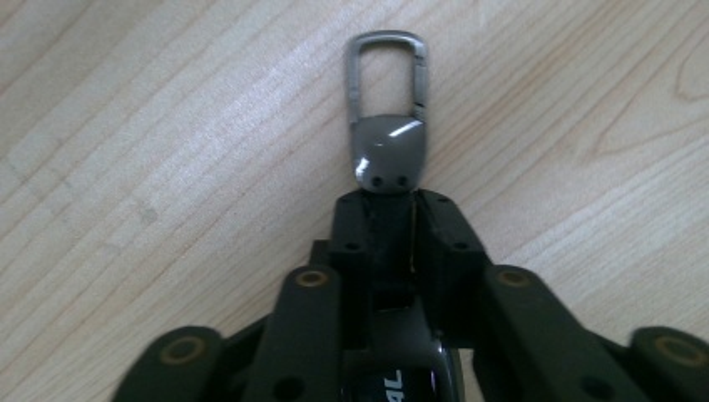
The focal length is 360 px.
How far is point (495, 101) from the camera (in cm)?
10.5
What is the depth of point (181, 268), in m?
0.113
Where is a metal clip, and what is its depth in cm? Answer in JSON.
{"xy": [387, 134], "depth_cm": 8.4}
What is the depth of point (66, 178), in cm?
10.6
